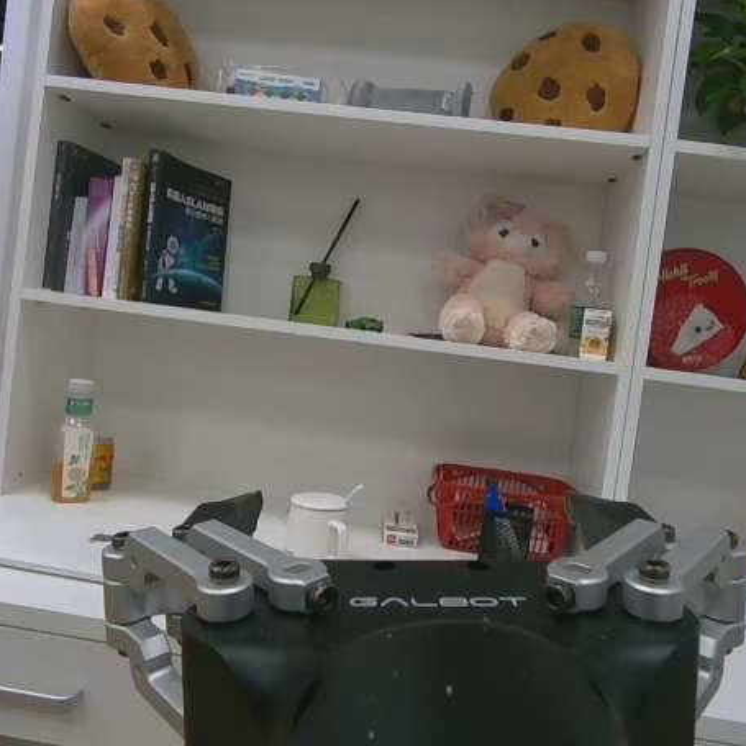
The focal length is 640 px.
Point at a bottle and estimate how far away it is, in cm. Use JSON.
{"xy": [69, 487], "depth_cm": 104.3}
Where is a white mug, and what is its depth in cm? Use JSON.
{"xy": [317, 532], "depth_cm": 87.7}
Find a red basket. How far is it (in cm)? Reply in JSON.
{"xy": [454, 492], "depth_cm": 103.6}
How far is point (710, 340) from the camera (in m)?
1.109
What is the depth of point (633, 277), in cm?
96.3
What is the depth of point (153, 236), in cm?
106.2
